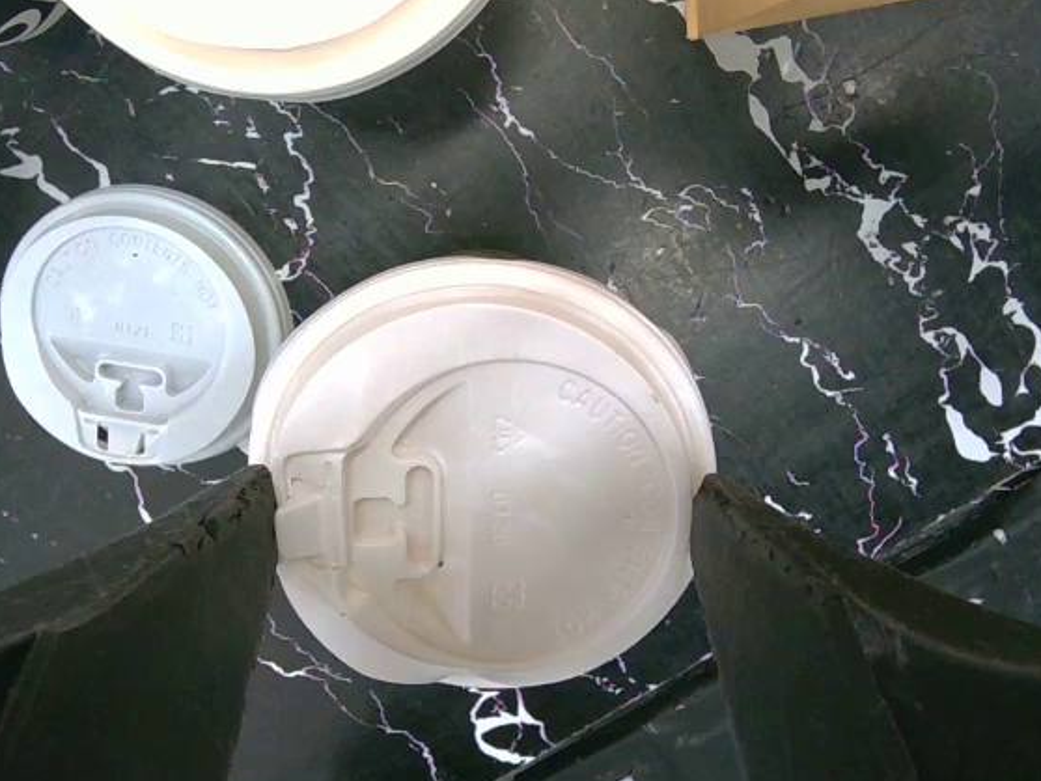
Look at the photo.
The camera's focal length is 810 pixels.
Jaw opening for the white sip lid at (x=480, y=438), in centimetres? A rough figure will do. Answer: I'd say 8 centimetres.
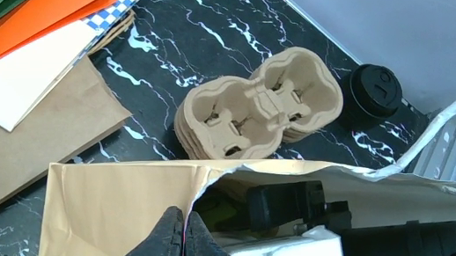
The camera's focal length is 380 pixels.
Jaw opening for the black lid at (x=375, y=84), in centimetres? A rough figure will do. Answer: I'd say 8 centimetres.
